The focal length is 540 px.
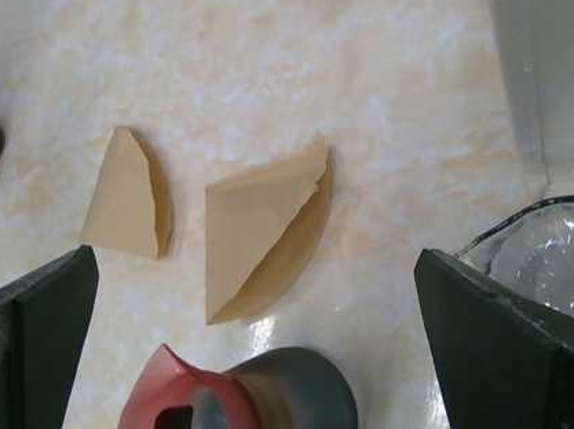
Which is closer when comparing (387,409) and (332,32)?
(387,409)

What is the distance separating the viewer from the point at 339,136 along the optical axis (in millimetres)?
396

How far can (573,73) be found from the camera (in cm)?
19.6

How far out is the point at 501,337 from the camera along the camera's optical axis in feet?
0.33

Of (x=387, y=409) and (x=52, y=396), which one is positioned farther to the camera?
(x=387, y=409)

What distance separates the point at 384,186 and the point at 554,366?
293mm

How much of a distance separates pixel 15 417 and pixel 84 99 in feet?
1.63

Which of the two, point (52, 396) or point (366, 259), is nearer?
point (52, 396)

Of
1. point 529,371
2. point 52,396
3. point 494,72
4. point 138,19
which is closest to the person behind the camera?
point 529,371

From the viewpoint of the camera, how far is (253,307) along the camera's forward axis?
39.0 centimetres

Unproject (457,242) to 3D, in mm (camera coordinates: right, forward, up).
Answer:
(106, 340, -17)

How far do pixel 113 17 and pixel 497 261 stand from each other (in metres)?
0.46

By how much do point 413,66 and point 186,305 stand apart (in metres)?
0.25

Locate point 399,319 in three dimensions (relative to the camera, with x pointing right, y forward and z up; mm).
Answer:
(72, 349, -67)

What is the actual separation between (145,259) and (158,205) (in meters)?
0.05

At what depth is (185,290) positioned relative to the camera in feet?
1.43

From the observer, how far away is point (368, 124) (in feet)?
1.27

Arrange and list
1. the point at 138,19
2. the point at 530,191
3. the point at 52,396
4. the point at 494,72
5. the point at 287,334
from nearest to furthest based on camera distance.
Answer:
the point at 52,396, the point at 530,191, the point at 494,72, the point at 287,334, the point at 138,19

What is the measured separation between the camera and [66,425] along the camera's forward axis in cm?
46.5

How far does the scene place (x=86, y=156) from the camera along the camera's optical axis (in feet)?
1.72

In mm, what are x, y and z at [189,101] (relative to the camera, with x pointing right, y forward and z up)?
(-87, 474, 101)

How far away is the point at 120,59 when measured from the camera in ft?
1.74
